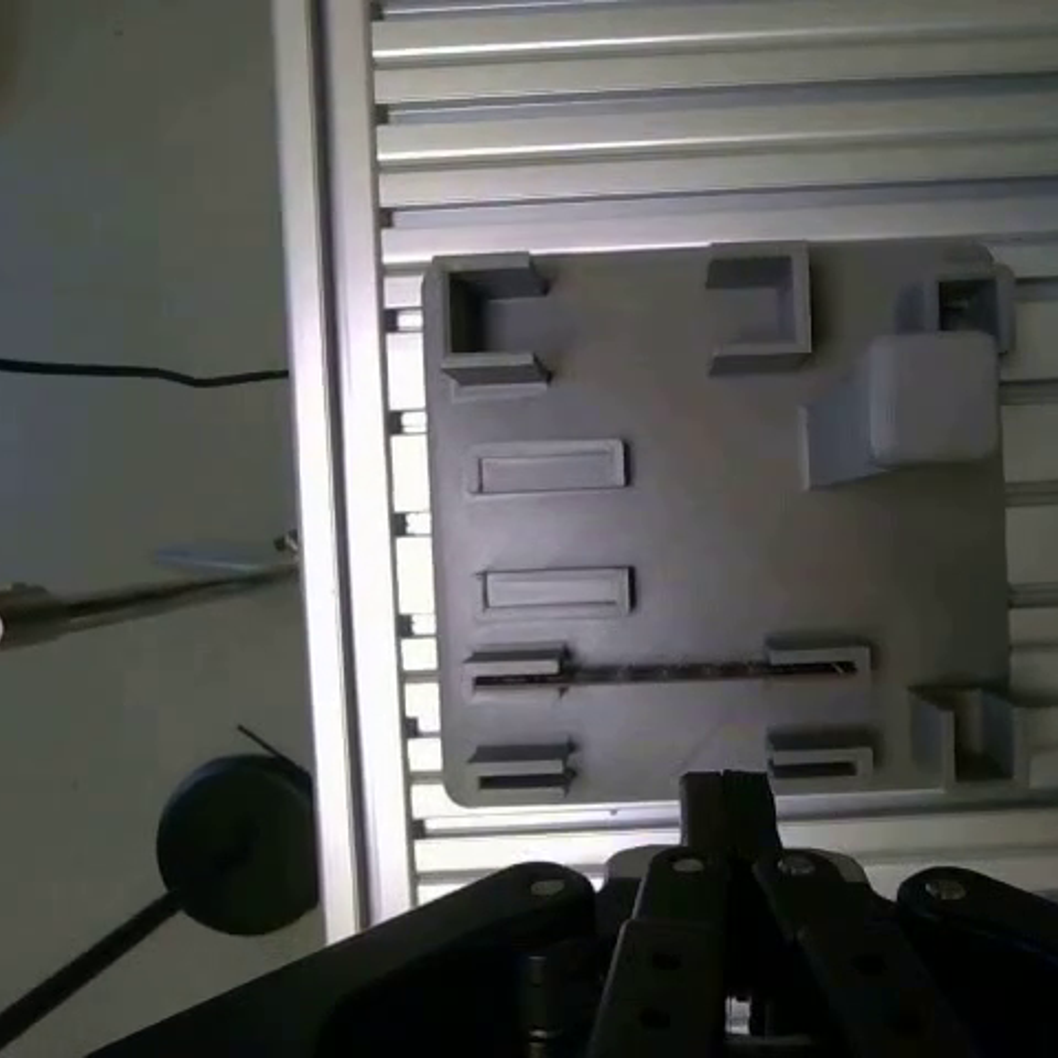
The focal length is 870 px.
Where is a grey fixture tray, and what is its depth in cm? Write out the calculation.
Location: (664, 607)
Opposite edges: (435, 533), (1003, 509)
Size in the image = sqrt((1003 - 435)^2 + (533 - 509)^2) = 569 px
Physical size: about 21.6 cm
Distance from the camera = focal length * physical size / size in the image = 870 * 21.6 / 569 = 33.0 cm
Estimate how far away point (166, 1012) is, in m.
1.17
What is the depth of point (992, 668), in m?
0.33
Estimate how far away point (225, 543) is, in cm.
115.1
